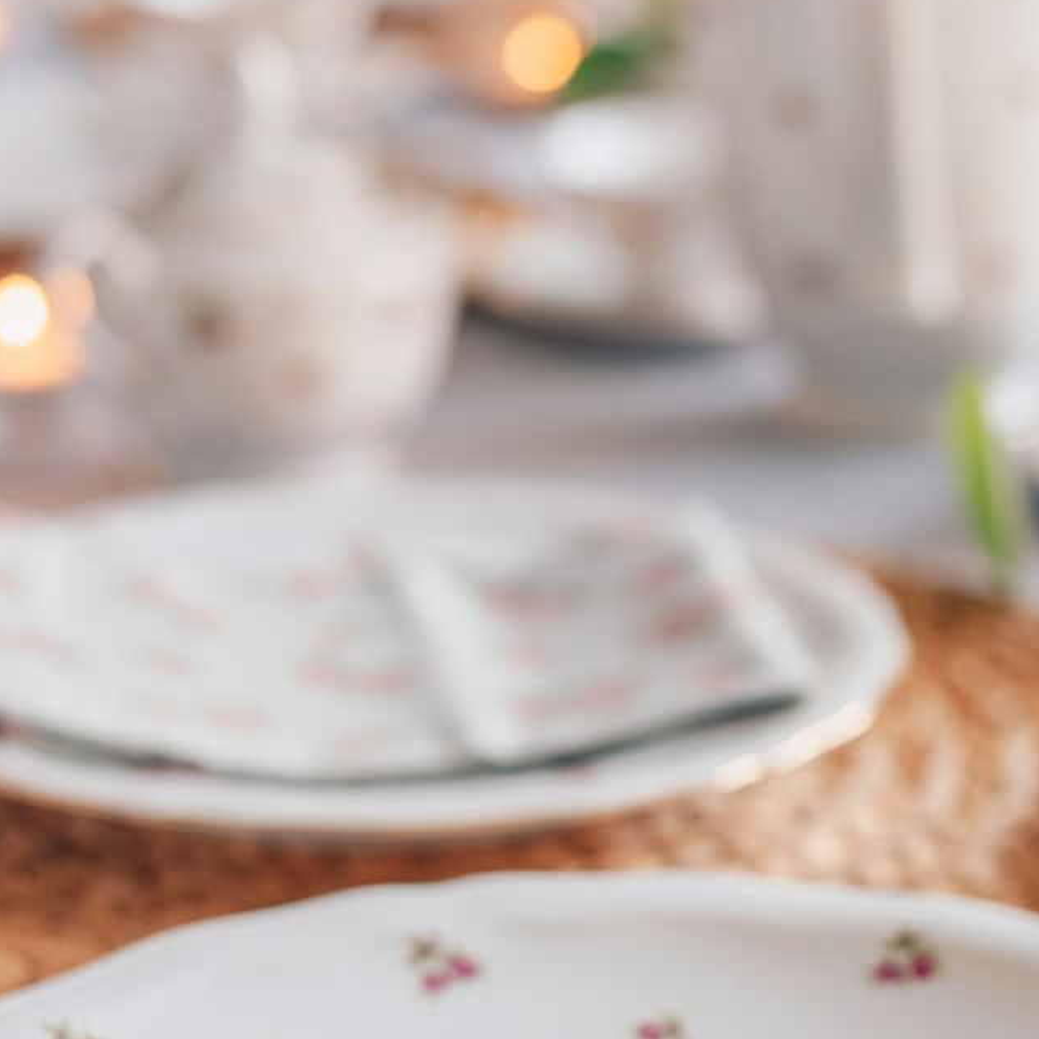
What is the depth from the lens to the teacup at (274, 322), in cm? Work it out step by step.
Opposite edges: (97, 322), (456, 322)
Physical span across the view ≈ 16.3 cm
Span in the image = 456 − 97 = 359 px
Focal length ≈ 2530 px
Depth = focal length × physical span ÷ span in the image = 2530 × 16.3 ÷ 359 = 114.9 cm
